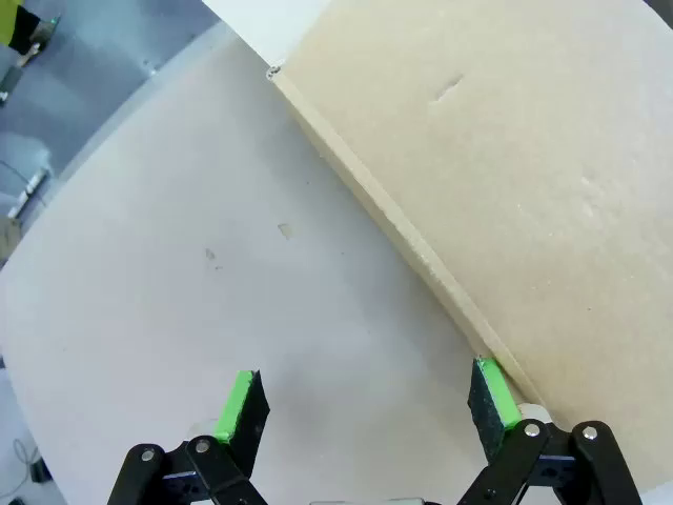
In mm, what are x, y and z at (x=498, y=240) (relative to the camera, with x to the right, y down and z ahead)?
(52, -10, 120)

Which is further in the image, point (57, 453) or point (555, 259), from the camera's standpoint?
point (57, 453)

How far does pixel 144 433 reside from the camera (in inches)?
10.22

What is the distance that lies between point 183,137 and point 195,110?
0.080 ft

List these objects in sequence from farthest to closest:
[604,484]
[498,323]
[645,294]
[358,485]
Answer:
[358,485]
[498,323]
[645,294]
[604,484]

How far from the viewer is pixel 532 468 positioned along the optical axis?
0.077 m

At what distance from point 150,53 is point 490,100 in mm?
1547

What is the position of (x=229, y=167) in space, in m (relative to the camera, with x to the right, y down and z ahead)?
(-0.085, -0.077, 0.266)

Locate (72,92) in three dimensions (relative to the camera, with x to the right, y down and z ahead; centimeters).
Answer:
(-110.6, -72.9, 114.2)

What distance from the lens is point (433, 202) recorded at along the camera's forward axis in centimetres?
12.9

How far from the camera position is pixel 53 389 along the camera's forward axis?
0.282 meters

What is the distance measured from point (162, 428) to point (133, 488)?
0.701 feet

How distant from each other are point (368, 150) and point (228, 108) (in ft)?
0.615

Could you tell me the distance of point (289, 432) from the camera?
240 mm

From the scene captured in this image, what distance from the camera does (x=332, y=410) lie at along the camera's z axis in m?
0.237

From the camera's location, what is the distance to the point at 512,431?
0.091 metres

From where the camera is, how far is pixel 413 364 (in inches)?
9.10

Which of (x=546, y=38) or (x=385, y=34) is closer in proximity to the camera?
(x=546, y=38)

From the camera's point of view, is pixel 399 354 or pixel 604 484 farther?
pixel 399 354

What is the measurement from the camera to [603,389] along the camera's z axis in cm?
10.5

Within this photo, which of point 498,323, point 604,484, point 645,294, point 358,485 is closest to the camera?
point 604,484

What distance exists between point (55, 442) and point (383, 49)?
1.406 ft

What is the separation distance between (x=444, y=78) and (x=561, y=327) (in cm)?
9.4
